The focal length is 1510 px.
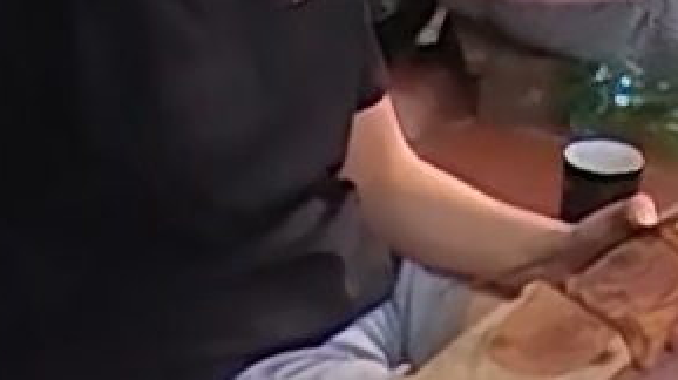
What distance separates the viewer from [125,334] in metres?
0.94

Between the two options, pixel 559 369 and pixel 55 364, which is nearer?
pixel 559 369

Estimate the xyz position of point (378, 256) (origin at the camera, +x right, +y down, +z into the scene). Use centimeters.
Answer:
(2.8, 4.6, 104.0)

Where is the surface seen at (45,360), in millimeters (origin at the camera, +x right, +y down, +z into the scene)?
(-188, 109, 967)

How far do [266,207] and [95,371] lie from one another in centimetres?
15.3

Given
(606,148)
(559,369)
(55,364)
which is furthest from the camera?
(606,148)

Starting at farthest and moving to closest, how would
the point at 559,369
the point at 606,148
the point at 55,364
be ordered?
the point at 606,148 → the point at 55,364 → the point at 559,369

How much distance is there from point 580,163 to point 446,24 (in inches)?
21.51

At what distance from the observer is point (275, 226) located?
3.289 ft

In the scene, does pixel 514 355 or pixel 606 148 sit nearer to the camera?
pixel 514 355

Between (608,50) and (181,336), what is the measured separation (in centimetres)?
90.0

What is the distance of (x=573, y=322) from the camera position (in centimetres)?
87.7

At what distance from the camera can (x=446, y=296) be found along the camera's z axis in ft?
3.38

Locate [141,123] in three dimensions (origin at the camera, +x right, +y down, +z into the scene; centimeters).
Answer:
(-12.2, -4.1, 94.1)

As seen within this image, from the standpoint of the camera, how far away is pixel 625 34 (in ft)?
5.55

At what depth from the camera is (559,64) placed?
1692mm

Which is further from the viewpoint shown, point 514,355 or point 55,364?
point 55,364

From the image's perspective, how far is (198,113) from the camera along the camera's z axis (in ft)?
3.03

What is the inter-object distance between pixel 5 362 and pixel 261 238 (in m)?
0.18

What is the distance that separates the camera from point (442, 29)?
1938 millimetres

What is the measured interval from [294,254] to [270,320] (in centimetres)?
5.2

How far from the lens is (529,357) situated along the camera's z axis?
86.7 centimetres

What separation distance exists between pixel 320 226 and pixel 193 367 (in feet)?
0.44
